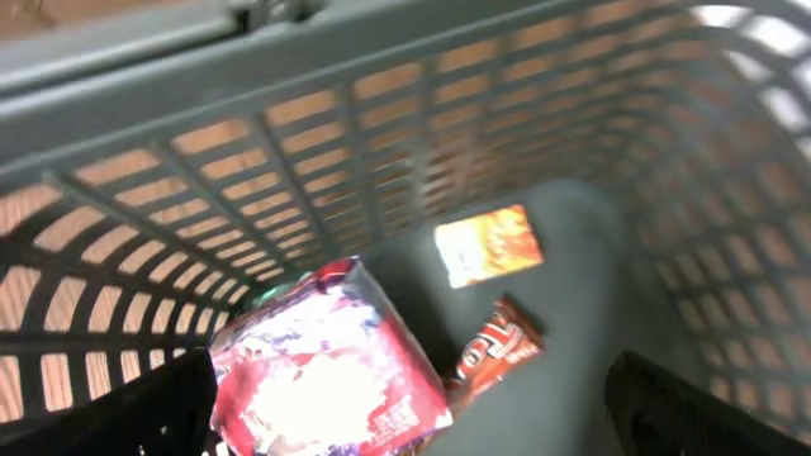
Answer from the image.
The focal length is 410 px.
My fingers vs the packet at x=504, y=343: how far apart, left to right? Right: 0.074 meters
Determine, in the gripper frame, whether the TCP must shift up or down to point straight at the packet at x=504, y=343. Down
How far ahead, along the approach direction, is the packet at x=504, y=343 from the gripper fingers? 0.172 meters
